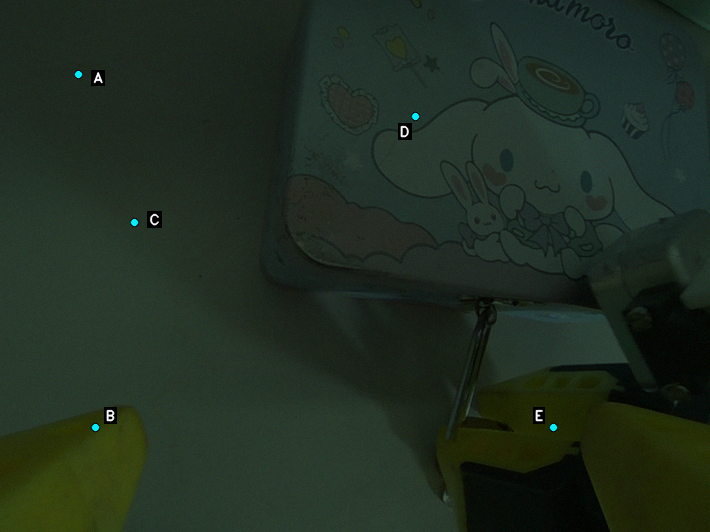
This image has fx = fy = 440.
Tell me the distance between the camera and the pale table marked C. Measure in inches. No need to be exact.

7 inches

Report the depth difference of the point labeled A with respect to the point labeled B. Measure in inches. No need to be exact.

4 inches

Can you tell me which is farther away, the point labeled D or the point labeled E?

the point labeled E

